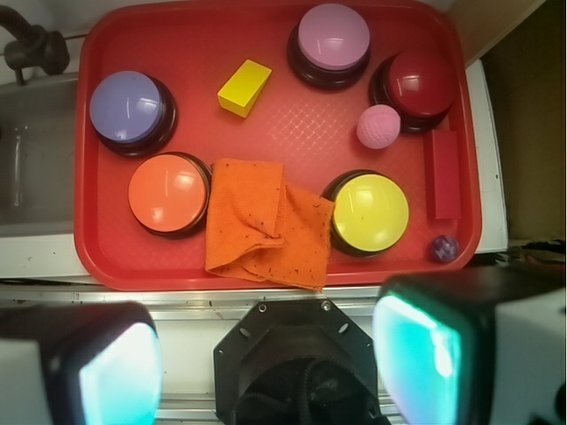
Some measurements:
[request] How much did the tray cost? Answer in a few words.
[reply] Can't tell from the photo.
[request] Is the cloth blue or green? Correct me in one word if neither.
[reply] Orange
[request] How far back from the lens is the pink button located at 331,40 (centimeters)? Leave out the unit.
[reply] 27.2
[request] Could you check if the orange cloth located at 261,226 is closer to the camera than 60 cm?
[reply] Yes.
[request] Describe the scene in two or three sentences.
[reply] A tray holds five round buttons in different colours, along with a folded cloth, two blocks and two small balls. A sink and part of a tap are visible at the left. Dark gripper parts with bright cyan glowing areas show at the bottom.
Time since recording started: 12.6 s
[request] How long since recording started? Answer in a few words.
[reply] 12.6 seconds
